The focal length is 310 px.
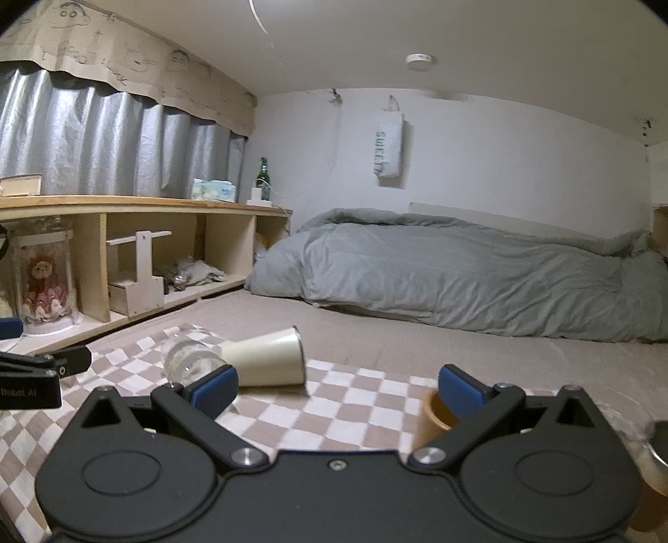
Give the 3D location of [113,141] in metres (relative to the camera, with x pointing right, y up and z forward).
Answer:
(-0.738, 0.482, 0.719)

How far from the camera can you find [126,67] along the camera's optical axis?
24.93 inches

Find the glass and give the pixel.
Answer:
(187,358)

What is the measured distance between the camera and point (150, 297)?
2.240 ft

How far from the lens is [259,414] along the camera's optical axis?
33.3cm

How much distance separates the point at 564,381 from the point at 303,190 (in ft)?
4.320

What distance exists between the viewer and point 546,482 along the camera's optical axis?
4.0 centimetres

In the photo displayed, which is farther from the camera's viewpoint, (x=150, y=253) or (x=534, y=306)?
(x=534, y=306)

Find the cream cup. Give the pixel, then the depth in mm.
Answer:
(267, 356), 374 mm

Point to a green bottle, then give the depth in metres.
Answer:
(262,175), 1.414 metres

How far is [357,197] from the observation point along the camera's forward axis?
138.6 centimetres

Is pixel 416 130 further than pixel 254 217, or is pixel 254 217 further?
pixel 416 130

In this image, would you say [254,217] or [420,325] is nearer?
[420,325]

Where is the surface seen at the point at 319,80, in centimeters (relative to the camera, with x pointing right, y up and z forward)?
(-10.1, 98.3, 122.1)

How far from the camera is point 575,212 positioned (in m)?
1.117

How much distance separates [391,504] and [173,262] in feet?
3.933

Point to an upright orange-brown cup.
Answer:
[435, 418]

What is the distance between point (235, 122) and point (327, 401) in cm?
143.6

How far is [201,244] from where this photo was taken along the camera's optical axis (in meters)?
1.229

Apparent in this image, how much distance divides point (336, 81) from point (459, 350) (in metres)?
1.264

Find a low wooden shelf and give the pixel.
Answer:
[124,204]

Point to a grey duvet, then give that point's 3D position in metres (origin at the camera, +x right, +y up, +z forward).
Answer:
(459, 271), at (0.398, 0.063, 0.993)

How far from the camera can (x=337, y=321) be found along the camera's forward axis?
3.079ft
